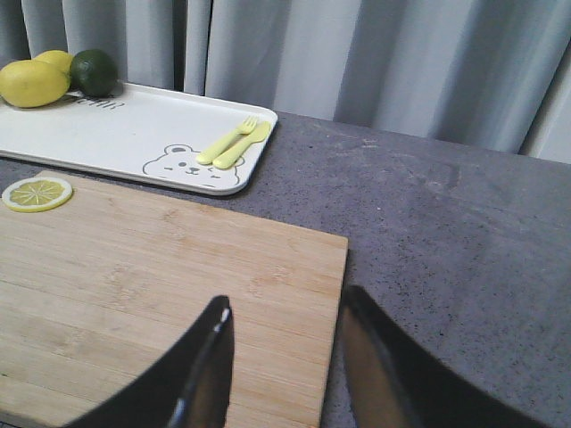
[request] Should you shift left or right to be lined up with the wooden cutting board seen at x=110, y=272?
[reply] left
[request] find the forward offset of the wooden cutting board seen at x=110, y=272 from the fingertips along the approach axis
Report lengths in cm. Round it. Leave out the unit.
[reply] 21
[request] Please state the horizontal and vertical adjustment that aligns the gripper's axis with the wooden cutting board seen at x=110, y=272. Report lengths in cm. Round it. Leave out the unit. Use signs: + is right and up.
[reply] [-14, -10]
